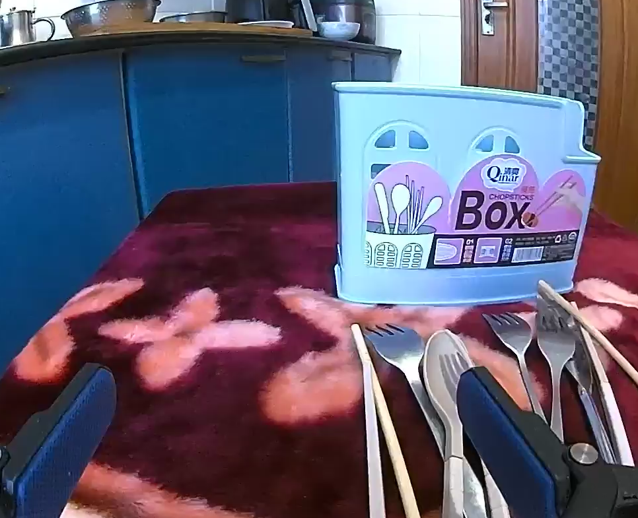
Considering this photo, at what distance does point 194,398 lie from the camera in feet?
0.565

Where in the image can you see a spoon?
[446, 373]

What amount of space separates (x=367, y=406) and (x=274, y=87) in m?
0.863

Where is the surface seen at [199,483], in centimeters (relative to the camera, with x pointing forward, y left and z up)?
(13.2, 4.3, -8.5)

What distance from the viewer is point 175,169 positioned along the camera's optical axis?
2.260 ft

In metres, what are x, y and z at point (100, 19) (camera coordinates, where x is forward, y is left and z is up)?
(0.600, 0.413, 0.465)

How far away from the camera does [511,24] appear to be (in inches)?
47.20

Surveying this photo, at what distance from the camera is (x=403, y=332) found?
0.208 m

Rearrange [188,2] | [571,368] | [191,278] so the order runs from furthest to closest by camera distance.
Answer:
1. [188,2]
2. [191,278]
3. [571,368]

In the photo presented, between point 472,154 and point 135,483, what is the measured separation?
0.235m

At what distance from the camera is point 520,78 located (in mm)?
1275

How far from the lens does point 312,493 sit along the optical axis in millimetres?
131

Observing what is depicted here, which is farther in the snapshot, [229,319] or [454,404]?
[229,319]

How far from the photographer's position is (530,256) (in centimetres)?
25.2

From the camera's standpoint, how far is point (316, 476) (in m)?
0.138

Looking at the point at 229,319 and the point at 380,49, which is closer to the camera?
the point at 229,319

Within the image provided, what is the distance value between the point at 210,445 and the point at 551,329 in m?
0.191

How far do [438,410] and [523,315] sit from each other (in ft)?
0.375
